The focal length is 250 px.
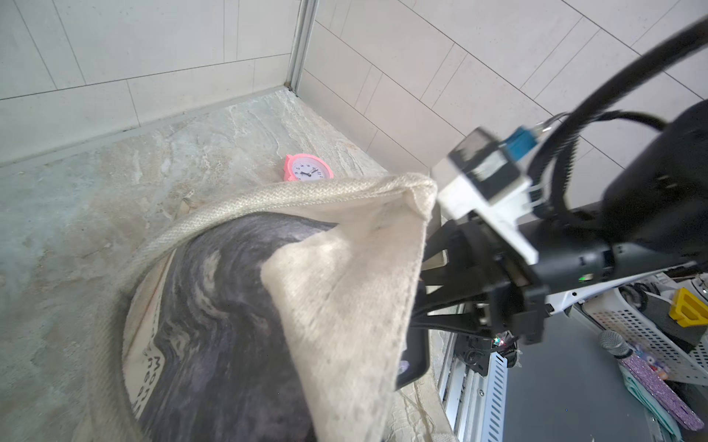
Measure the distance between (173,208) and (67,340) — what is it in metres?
0.203

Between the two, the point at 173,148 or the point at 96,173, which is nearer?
the point at 96,173

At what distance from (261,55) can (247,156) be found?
11.10 inches

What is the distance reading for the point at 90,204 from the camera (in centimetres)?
36.4

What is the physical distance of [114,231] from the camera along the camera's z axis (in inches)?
14.09

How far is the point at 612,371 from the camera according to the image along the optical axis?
1.993 ft

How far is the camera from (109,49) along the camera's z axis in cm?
38.6

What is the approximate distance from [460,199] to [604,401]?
732mm

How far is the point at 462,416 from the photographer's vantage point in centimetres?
40.5

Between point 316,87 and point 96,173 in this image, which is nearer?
point 96,173

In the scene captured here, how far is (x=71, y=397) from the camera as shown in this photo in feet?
0.847

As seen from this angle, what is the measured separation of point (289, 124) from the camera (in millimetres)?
654

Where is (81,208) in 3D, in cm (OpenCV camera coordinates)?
(-38.1, -3.1, 35.7)

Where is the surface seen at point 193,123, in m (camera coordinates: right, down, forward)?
(-0.321, -0.212, 0.524)

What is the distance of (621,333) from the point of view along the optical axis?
646 millimetres

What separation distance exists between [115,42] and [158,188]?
0.712 ft

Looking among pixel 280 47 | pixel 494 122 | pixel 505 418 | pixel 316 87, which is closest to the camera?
pixel 505 418

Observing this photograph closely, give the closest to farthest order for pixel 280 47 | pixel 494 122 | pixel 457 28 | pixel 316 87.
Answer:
pixel 457 28
pixel 494 122
pixel 280 47
pixel 316 87

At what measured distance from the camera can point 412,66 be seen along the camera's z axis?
60.4cm

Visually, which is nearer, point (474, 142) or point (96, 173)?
point (474, 142)

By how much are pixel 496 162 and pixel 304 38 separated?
731 mm

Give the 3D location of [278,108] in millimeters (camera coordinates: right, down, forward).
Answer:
(-183, -313, 674)

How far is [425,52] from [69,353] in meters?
0.780
